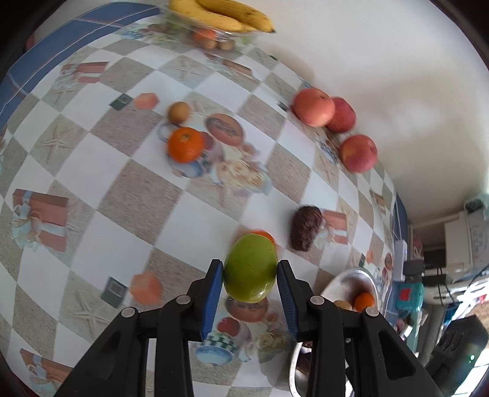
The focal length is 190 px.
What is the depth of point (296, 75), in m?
0.334
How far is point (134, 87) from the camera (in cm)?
16.3
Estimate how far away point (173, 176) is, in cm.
17.8
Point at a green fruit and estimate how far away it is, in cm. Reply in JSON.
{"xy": [250, 265], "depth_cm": 11.0}
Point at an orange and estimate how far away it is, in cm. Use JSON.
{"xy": [185, 142], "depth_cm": 15.9}
